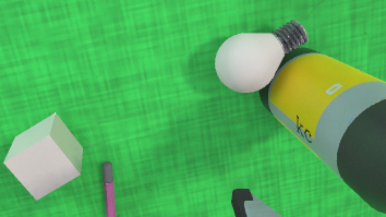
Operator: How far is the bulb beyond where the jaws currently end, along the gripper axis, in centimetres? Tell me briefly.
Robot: 8.8 cm forward.
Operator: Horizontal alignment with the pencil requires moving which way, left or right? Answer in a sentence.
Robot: Pretty sure it's left.
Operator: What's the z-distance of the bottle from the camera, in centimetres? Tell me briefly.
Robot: 16.5 cm.
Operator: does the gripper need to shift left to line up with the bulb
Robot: No
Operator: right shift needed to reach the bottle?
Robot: Yes
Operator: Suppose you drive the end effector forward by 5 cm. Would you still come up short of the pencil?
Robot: Yes
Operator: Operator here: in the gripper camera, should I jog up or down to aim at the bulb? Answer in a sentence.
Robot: Move up in the image.
